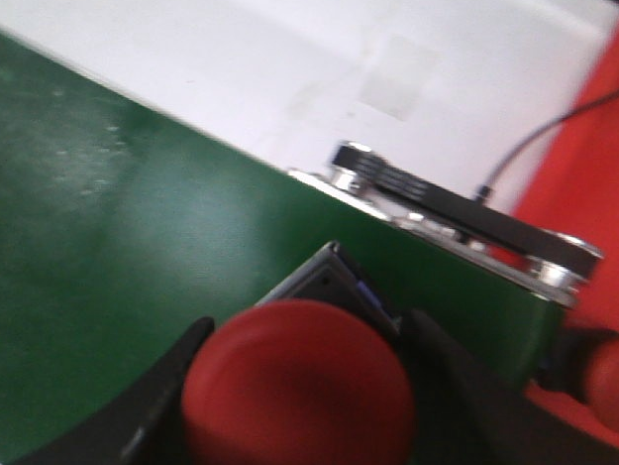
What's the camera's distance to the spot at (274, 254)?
0.190 m.
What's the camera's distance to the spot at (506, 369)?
0.192 m.
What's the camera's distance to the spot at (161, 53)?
0.260 m.
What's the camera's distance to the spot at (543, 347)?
0.194 m.
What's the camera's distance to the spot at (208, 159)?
0.190 m.
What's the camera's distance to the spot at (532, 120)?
0.260 m.
